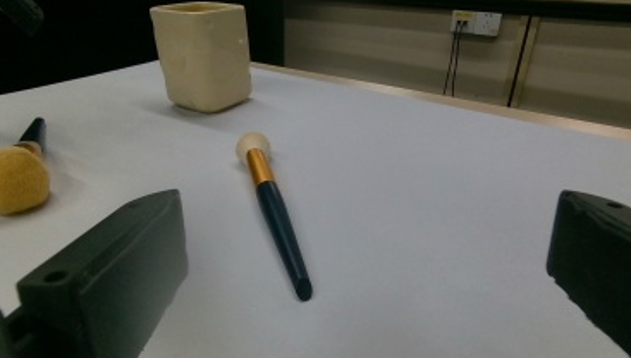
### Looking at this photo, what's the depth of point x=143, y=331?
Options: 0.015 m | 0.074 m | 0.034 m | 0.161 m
0.074 m

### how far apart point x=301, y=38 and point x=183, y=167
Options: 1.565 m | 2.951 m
1.565 m

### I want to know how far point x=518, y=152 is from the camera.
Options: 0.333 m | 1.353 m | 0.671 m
0.333 m

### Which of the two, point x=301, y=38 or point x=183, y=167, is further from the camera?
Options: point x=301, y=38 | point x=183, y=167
point x=301, y=38

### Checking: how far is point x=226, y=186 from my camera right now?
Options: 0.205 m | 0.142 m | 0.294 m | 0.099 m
0.294 m

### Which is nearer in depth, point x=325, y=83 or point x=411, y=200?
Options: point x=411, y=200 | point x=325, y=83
point x=411, y=200

